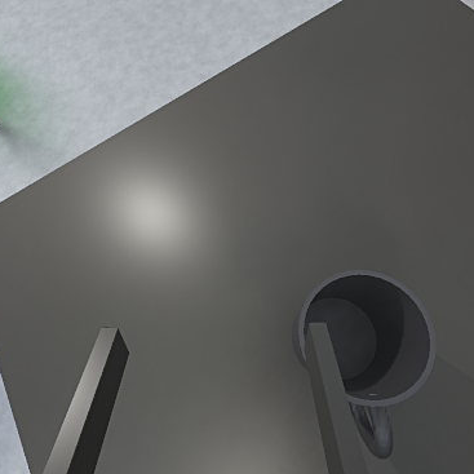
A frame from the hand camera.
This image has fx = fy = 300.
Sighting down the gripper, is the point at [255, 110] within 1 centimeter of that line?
No
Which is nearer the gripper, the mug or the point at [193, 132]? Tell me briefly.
Nearer: the mug
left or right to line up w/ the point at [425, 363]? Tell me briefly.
Should be right.
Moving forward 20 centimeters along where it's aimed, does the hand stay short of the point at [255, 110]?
Yes
